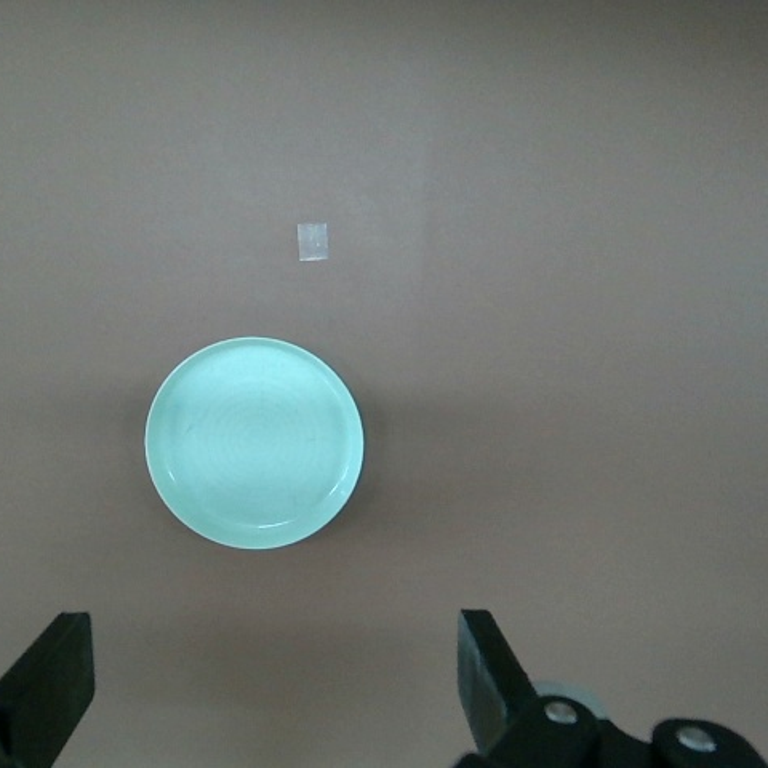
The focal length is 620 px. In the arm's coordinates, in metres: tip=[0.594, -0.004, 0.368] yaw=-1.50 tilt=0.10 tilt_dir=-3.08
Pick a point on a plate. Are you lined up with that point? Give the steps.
Plate: at (255, 431)
Going straight down, the gripper lands at: (303, 384)
Offset right in the image ≈ -0.042 m
Offset up in the image ≈ -0.040 m
Image right, in the arm's axes = (cos(yaw), sin(yaw)) = (cos(-1.50), sin(-1.50)) = (0.071, -0.997)
Image up, in the arm's axes = (-sin(yaw), cos(yaw)) = (0.997, 0.071)
Move = offset right × image right + offset up × image up = -0.042 × (0.071, -0.997) + (-0.040) × (0.997, 0.071) = (-0.043, 0.039) m
New position = tip + move = (0.594, -0.004) + (-0.043, 0.039) = (0.551, 0.035) m
Length of the move = √((-0.043)² + 0.039²) = 0.058 m
Lined up (within 0.02 m)? 0.058 ≥ 0.02, so no
